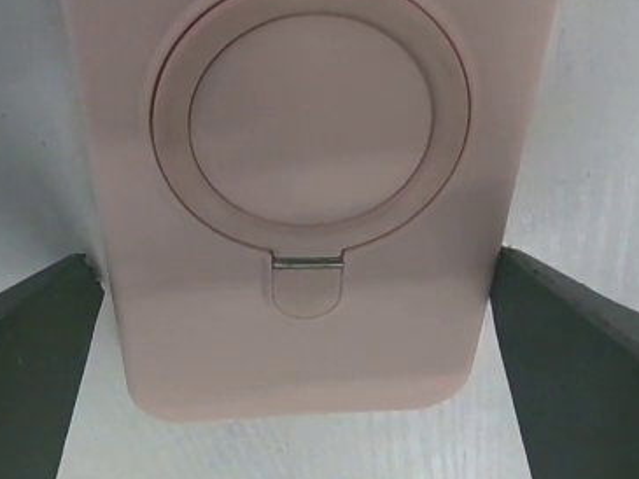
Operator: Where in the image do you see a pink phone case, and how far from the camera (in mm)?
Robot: (315, 16), 110 mm
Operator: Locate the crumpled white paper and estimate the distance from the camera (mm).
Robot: Crumpled white paper not found
